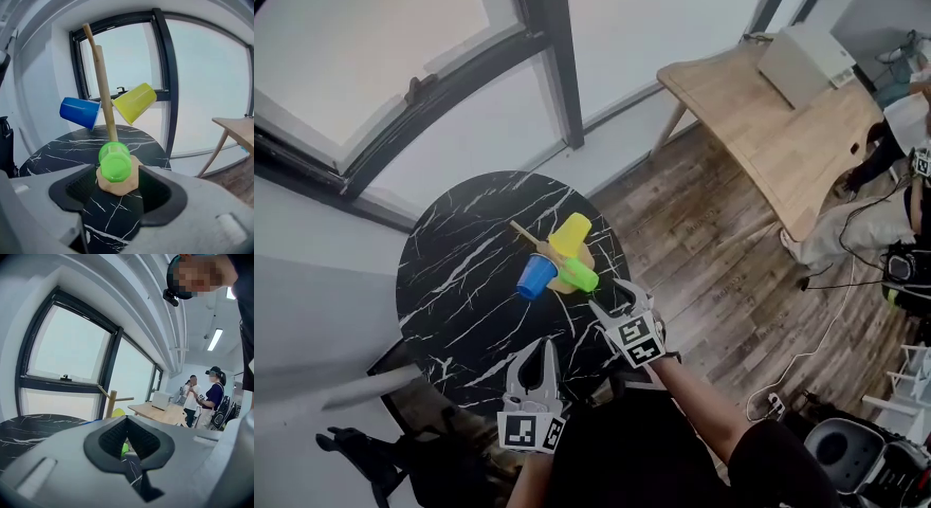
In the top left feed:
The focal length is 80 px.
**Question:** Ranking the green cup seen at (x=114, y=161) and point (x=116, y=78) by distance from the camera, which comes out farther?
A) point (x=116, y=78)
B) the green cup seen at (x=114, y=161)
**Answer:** A)

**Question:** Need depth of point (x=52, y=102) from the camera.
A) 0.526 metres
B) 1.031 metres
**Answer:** A)

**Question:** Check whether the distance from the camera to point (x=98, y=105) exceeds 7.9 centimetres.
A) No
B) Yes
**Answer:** B)

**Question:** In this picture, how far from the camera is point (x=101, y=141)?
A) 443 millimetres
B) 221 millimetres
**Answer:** A)

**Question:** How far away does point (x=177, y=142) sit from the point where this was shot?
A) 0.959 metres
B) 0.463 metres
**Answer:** A)

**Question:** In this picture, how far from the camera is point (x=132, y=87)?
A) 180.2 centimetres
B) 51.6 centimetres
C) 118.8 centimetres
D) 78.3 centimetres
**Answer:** D)

